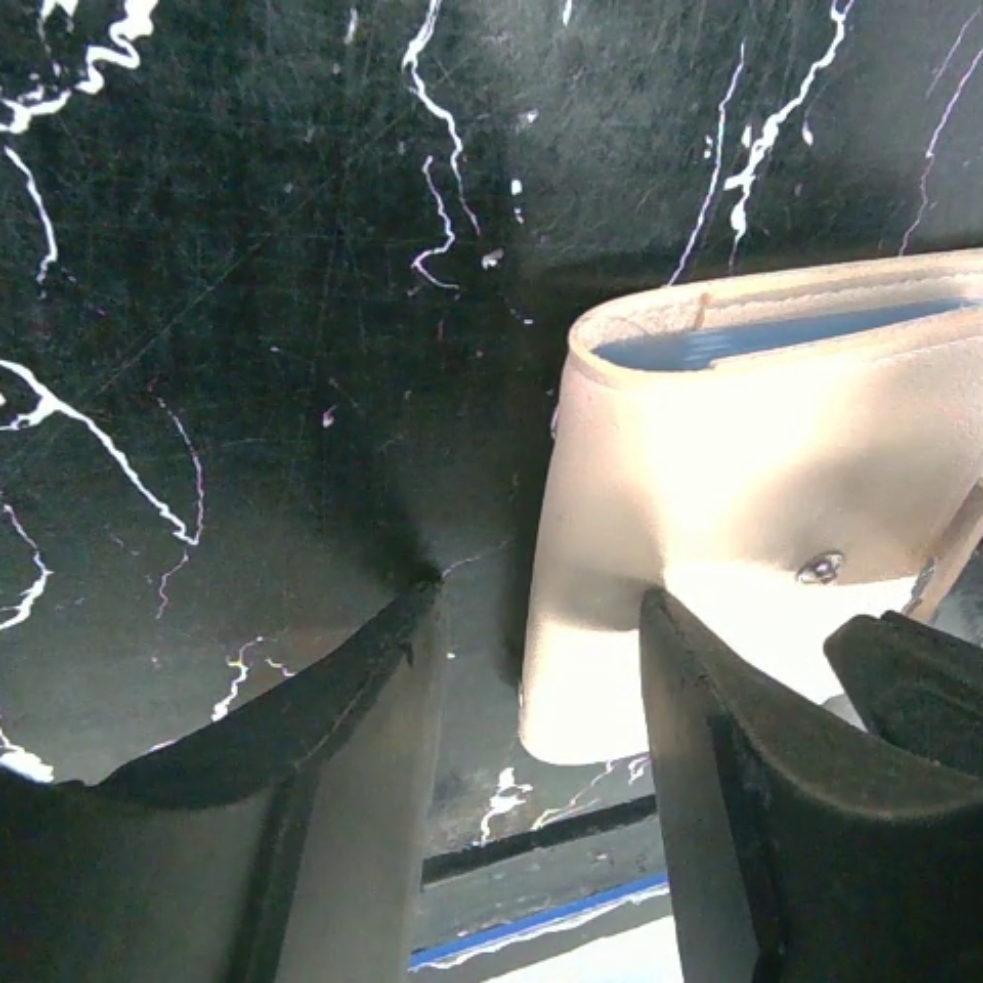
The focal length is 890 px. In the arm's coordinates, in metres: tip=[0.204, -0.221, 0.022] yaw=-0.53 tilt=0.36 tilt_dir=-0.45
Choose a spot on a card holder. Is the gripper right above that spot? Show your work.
Card holder: pixel (793, 404)
Spot straight below the gripper: (537, 605)
Error right in the image ≈ 0.031 m
Error up in the image ≈ 0.046 m
Image right, in the arm's axes = (cos(yaw), sin(yaw)) = (cos(-0.53), sin(-0.53)) = (0.863, -0.506)
Image up, in the arm's axes = (-sin(yaw), cos(yaw)) = (0.506, 0.863)
Move = error right · image right + error up · image up = 0.031 · (0.863, -0.506) + 0.046 · (0.506, 0.863) = (0.050, 0.024) m
Goal = tip + move = (0.204, -0.221) + (0.050, 0.024) = (0.254, -0.197) m
Length of the move = √(0.050² + 0.024²) = 0.055 m
Lined up (within 0.02 m)? 0.055 ≥ 0.02, so no
